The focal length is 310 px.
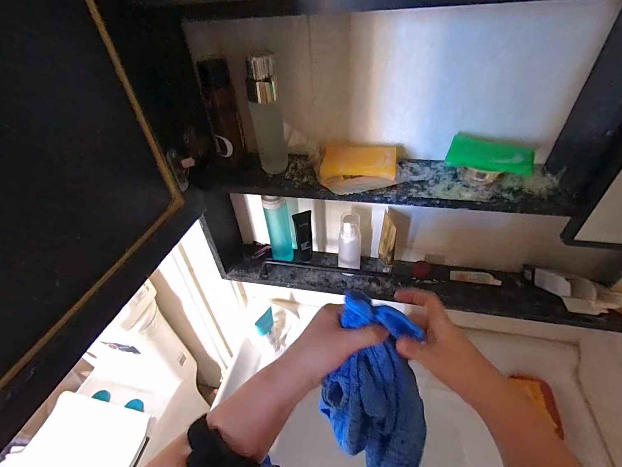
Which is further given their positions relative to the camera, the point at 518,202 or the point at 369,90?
the point at 369,90

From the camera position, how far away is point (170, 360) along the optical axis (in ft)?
3.526

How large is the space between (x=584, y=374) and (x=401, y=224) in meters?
0.514

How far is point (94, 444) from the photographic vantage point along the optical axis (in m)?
0.997

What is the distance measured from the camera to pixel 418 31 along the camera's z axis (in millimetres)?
391

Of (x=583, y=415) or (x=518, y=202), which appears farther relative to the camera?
(x=583, y=415)

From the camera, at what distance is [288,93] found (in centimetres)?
46.9

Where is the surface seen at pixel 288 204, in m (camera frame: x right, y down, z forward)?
(-0.043, -0.055, 0.591)

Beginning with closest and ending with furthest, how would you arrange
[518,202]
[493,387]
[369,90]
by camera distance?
[493,387] < [518,202] < [369,90]

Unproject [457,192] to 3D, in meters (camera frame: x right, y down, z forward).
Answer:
(0.203, -0.056, 0.423)

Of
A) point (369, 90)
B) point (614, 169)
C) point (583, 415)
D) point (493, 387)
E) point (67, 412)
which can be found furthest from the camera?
point (67, 412)

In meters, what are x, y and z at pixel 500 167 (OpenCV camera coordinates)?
(0.246, -0.085, 0.398)

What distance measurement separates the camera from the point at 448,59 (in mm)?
407

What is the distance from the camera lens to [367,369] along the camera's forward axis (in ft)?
1.082

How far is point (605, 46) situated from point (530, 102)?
8.4 cm

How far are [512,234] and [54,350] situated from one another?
26.50 inches

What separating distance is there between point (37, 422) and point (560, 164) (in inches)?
69.65

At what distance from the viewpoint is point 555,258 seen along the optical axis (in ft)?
1.770

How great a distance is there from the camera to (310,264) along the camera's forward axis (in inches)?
25.11

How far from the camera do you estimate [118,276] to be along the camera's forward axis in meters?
0.368

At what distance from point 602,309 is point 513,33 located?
41.1 centimetres

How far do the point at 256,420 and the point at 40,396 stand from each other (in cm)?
20.7

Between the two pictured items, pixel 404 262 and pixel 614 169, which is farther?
pixel 404 262
